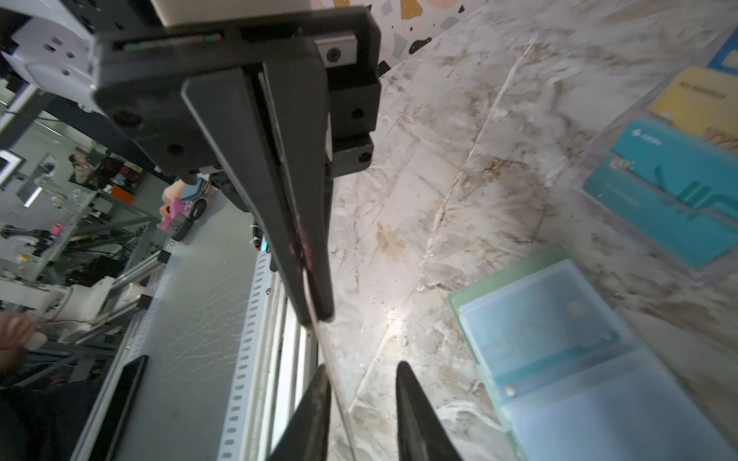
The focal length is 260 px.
**Question:** Is the mint-green card holder near (558, 343) at less than 15 centimeters from the camera?
**Answer:** nope

**Question:** From the bluish card near (535, 332), how far is the spot at (374, 108)? No need to be exact.
**Answer:** 19 centimeters

**Question:** Estimate depth: the spot at (453, 106). No need to be exact.
**Answer:** 37 centimeters

**Question:** Find the distance between the bluish card near (535, 332) and the camera. No need to be exact.
**Answer:** 19 centimeters

**Question:** Work out how far the spot at (206, 442) is from the mint-green card holder near (558, 343). No need to be exact.
**Answer:** 41 centimeters

**Question:** The spot at (666, 270) — depth? No need to be exact.
**Answer:** 18 centimeters

**Question:** Which has the larger depth value, the spot at (206, 442) or the spot at (539, 131)?
**Answer:** the spot at (206, 442)

